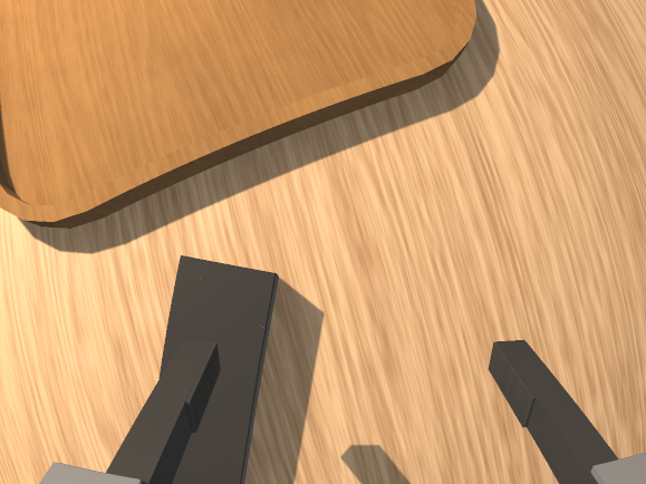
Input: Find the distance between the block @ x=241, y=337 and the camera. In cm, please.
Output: Around 15.5 cm.
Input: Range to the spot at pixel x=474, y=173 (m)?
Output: Around 0.190 m.
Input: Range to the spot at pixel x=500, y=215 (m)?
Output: Around 0.188 m.
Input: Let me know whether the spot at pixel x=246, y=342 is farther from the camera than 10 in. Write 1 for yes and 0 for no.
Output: 0
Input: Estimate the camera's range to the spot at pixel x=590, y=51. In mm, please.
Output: Around 208 mm.
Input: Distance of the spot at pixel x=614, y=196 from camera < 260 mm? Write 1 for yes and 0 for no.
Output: 1
